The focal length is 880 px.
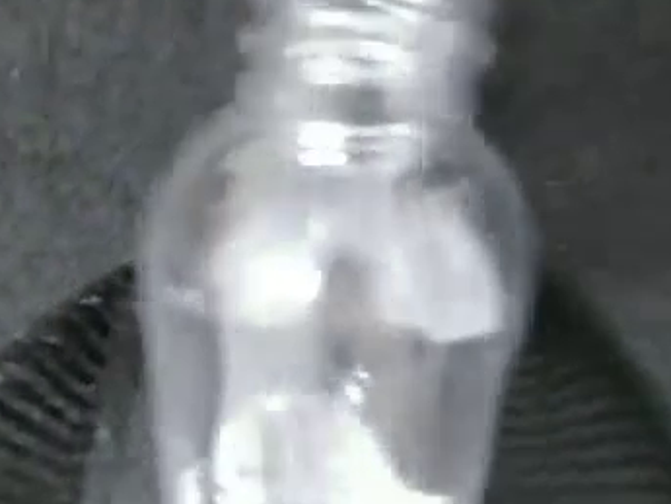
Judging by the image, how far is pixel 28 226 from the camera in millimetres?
124

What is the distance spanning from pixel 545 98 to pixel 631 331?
0.135 feet

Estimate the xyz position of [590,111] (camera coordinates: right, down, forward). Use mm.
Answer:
(31, -17, 111)

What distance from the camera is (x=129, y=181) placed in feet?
0.39

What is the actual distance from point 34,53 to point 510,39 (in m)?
0.06

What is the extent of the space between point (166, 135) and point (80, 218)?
0.066ft

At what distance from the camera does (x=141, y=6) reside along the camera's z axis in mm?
104

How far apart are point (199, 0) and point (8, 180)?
39mm

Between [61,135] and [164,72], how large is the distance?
0.02m

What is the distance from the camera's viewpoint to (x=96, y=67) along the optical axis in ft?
0.36

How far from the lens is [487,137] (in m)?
0.11

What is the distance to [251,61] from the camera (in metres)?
0.10

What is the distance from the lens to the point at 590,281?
0.13m

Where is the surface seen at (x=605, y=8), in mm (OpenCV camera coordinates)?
(31, -28, 103)

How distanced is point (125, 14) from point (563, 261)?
67 mm

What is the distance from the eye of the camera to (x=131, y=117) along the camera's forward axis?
11.3 cm

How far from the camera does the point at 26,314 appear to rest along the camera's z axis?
0.444 feet

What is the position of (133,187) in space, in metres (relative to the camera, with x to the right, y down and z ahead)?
(-0.028, -0.009, 0.120)
